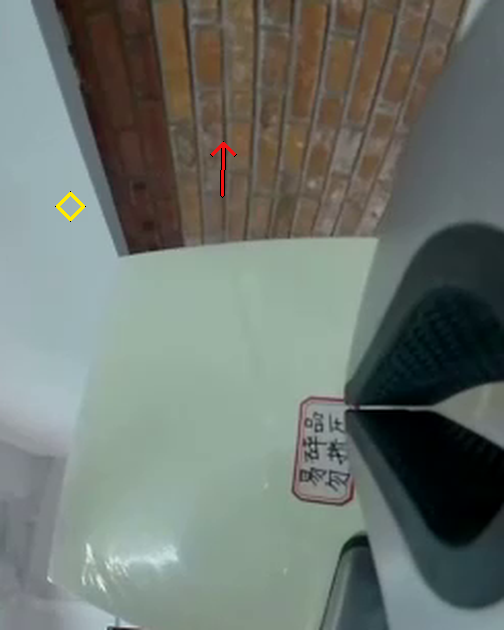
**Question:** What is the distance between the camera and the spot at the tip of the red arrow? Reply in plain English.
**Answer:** About 66.8 centimeters.

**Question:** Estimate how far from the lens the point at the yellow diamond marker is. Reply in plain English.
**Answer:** I'd say 57.6 centimeters.

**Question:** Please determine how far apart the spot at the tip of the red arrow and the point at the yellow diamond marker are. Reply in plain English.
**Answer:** approx 34.3 centimeters

